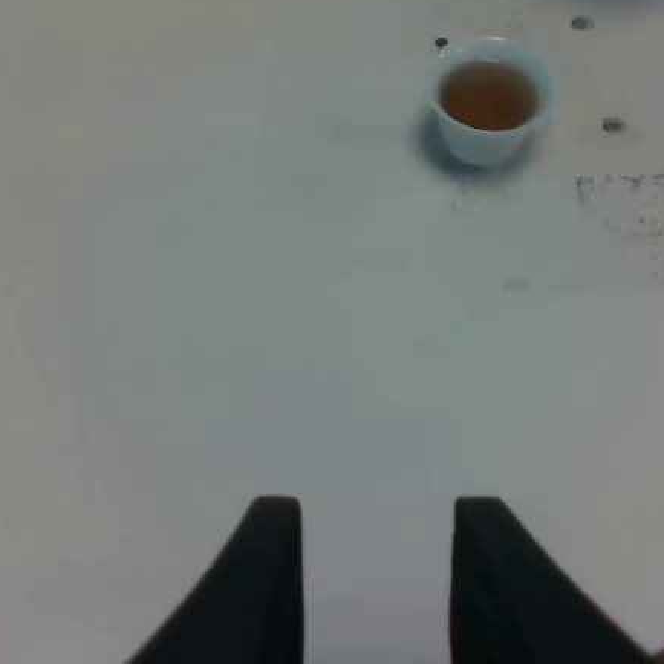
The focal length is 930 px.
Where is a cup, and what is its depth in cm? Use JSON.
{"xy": [479, 147], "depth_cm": 40.6}
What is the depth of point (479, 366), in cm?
37.4
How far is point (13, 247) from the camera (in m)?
0.401
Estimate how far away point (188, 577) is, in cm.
32.9
